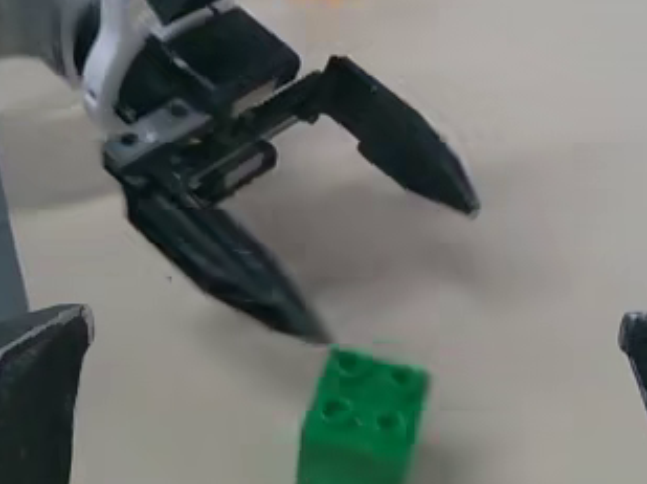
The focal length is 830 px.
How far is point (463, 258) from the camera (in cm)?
31.4
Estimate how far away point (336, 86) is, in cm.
29.9
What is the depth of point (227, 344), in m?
0.285
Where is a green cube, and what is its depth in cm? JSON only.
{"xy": [359, 432], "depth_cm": 22.6}
